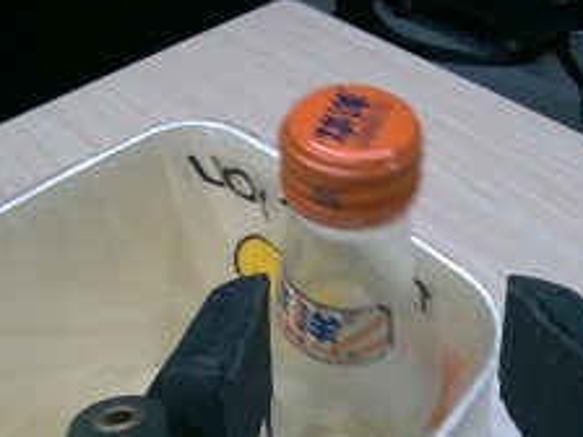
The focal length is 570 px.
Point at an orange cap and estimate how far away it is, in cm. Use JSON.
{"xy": [352, 131], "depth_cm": 11.4}
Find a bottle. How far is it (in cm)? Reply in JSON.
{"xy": [355, 357], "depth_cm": 13.9}
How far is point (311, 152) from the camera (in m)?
0.111
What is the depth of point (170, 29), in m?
1.270
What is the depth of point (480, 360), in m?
0.159
